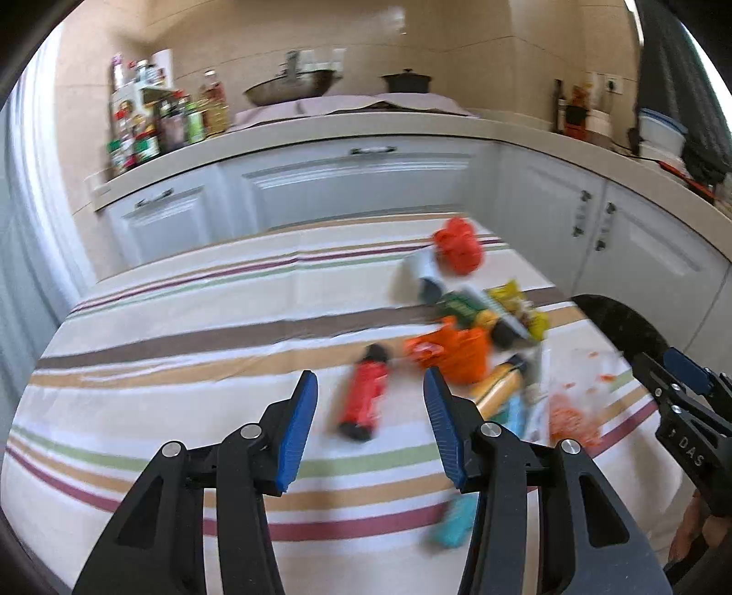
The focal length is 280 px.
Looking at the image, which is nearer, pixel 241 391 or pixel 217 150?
pixel 241 391

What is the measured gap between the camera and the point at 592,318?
0.383 m

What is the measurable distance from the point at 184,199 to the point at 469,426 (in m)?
0.786

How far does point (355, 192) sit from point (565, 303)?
61.0 centimetres

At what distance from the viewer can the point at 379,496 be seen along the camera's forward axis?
135 mm

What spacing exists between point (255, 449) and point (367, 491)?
10.0 centimetres

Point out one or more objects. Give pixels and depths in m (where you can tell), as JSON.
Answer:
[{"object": "teal packet", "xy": [452, 526], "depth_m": 0.107}, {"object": "wok", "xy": [293, 89], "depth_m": 0.636}, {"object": "bin", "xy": [617, 325]}, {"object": "striped tablecloth", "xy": [182, 330], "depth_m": 0.252}, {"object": "orange crumpled bag", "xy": [462, 352], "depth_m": 0.183}, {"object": "red crumpled bag", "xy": [457, 244], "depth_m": 0.291}]

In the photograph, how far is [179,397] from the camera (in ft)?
0.609

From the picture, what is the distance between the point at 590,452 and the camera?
0.132 m

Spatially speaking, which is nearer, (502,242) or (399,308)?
(399,308)

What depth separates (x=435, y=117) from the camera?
0.612m

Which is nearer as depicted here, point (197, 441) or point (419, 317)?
point (197, 441)

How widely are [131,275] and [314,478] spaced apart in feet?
1.597

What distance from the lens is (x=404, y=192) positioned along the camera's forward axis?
752 millimetres

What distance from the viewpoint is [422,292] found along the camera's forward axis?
25.9 centimetres

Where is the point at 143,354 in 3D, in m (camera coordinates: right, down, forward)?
(-0.239, 0.049, 0.222)

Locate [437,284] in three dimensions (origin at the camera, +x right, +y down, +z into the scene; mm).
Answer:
(62, -21, 253)

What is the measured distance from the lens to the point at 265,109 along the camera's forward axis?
0.644 metres
